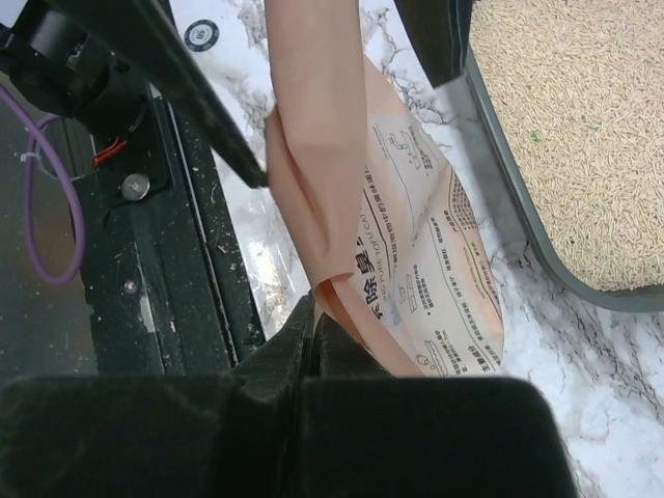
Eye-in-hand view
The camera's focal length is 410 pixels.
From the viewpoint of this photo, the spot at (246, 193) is 40 centimeters away.
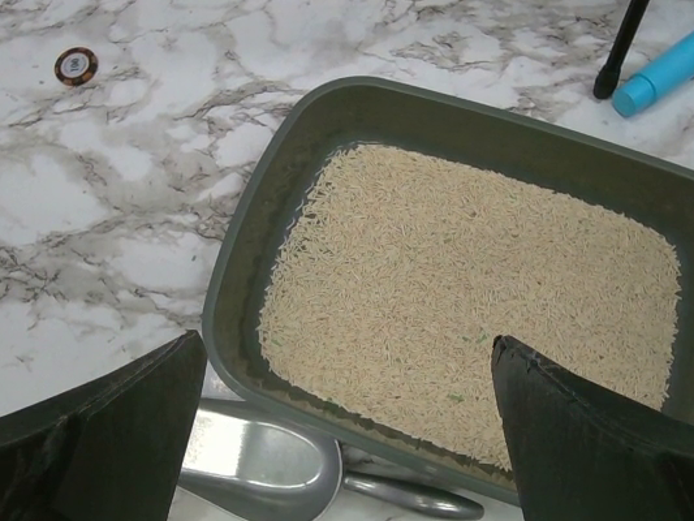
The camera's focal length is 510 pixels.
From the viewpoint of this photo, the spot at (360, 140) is 44 centimeters away.
